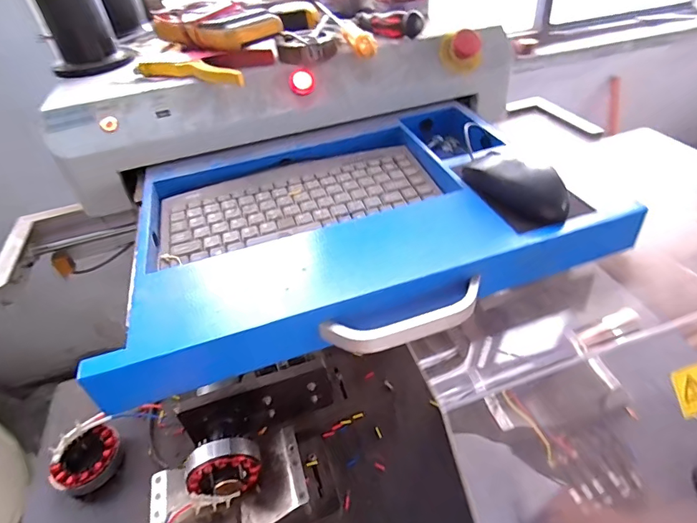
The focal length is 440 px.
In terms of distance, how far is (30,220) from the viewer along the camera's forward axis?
55.6cm

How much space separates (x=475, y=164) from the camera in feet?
1.419

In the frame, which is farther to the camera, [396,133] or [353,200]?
[396,133]

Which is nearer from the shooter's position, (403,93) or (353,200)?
(353,200)

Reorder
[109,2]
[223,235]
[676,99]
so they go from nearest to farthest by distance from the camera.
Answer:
[223,235], [109,2], [676,99]

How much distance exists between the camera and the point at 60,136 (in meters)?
0.493

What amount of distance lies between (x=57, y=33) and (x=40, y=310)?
1.599 meters

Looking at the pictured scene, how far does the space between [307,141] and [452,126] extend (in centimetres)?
19.8

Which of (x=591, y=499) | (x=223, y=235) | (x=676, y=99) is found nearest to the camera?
(x=223, y=235)

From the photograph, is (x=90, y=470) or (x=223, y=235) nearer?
(x=223, y=235)

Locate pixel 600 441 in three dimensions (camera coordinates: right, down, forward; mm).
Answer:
(321, 228, 560)

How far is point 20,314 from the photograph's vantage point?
1794mm

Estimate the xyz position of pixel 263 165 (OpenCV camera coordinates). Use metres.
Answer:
(-0.104, -0.119, 0.533)

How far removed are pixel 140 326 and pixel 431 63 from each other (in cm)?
48.0

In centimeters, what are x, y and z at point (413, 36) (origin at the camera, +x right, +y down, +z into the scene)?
(8.6, -30.0, 56.6)

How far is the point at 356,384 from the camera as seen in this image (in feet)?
2.241

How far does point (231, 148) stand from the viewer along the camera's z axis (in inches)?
21.52

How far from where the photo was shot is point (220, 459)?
517 millimetres

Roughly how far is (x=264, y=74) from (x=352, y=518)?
558 millimetres

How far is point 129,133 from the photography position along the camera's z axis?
0.507m

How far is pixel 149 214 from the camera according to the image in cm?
45.7

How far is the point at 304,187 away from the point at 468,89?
288 mm

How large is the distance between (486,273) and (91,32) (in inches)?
23.83
